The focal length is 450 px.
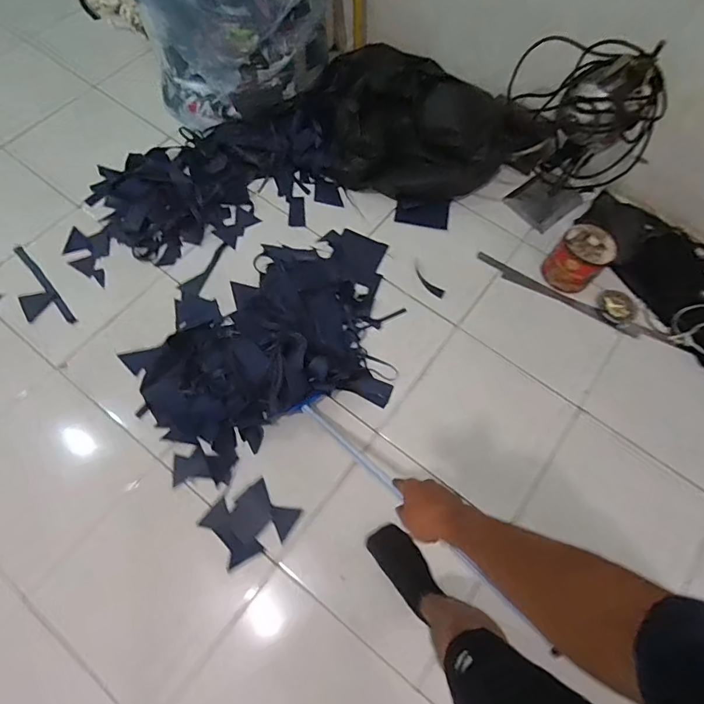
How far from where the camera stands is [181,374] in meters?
1.211

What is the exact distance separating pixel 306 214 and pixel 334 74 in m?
0.435

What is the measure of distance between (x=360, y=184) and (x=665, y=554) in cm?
134.9

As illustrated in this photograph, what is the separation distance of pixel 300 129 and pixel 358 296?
1.929 ft

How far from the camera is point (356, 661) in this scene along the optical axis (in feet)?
3.371

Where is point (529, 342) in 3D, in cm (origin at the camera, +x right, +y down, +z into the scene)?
(50.8, -2.7, 130.2)

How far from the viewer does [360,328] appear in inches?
51.49

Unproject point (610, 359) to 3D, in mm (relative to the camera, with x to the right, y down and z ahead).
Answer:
(751, 22, 1326)

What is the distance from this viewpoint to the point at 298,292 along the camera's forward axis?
4.162 ft

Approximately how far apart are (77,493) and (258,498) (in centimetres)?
44.8

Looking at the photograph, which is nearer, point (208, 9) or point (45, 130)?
point (208, 9)

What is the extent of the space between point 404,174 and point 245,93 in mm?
551

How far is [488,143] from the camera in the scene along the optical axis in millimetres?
1343

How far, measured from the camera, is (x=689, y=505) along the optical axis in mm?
1181

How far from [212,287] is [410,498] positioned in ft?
3.208

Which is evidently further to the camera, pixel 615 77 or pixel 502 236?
pixel 502 236

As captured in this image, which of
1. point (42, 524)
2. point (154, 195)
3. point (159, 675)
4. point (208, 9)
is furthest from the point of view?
point (154, 195)

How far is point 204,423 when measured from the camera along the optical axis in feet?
3.863

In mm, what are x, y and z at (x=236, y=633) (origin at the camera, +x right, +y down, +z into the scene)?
(-261, 637, 1032)

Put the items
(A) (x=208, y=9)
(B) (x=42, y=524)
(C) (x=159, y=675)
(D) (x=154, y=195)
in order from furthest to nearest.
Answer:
(D) (x=154, y=195) → (A) (x=208, y=9) → (B) (x=42, y=524) → (C) (x=159, y=675)

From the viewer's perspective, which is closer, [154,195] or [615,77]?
[615,77]

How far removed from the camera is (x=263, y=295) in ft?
4.291

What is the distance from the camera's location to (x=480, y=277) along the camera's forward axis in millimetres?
1392
